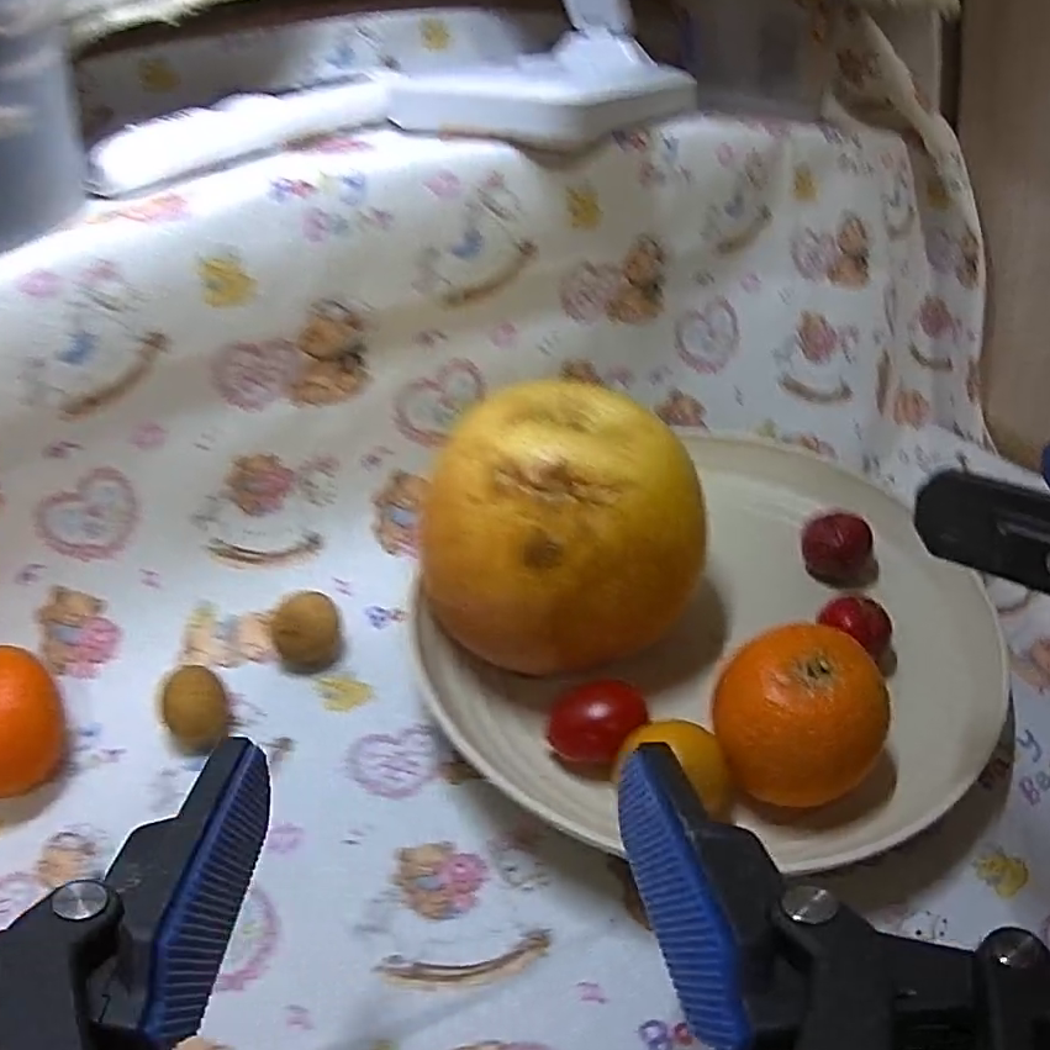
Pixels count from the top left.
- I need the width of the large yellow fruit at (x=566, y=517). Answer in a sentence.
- I'd estimate 8.0 centimeters.
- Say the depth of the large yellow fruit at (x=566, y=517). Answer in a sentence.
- I'd say 18.9 centimeters.
